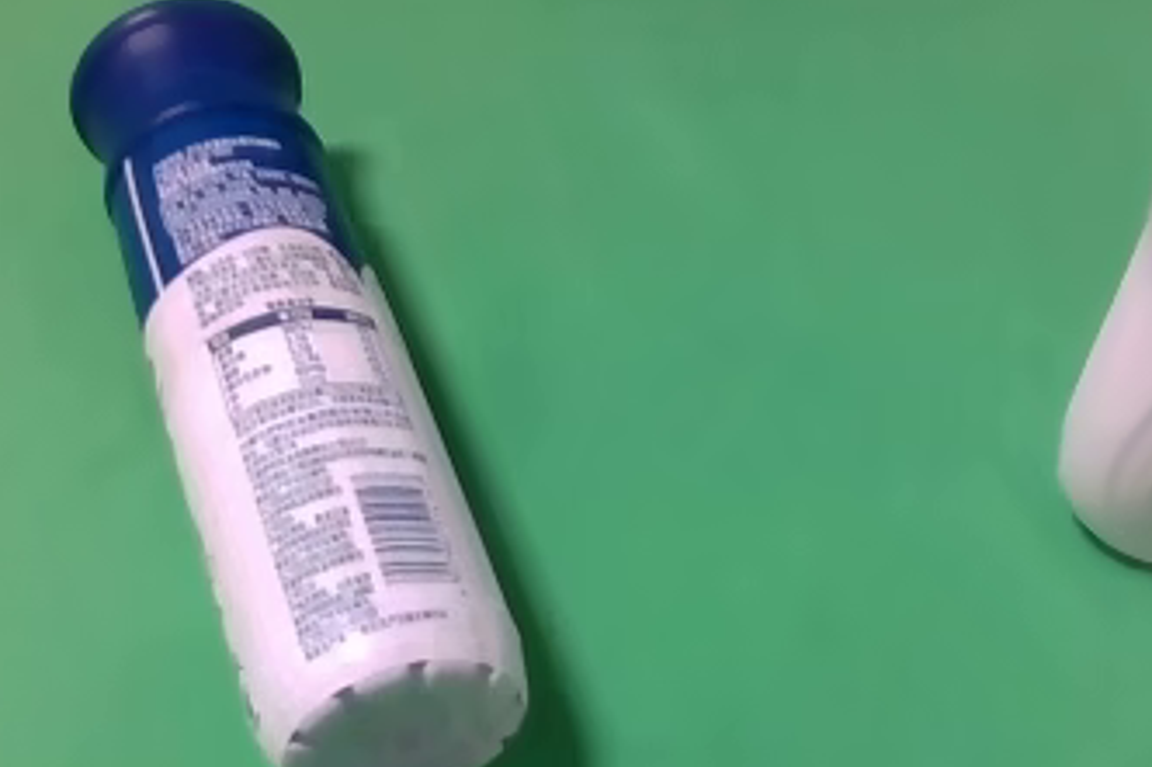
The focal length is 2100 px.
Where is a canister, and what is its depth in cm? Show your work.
Position in the image: (300, 421)
Edge pixels: (170, 444), (407, 355)
Apparent size = √((407 - 170)² + (444 - 355)²) = 253 px
Physical size ≈ 4.7 cm
Depth = focal length · physical size / apparent size = 2100 · 4.7 / 253 = 39.0 cm
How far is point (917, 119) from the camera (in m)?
0.492
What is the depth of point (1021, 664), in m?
0.414
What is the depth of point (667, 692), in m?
0.410
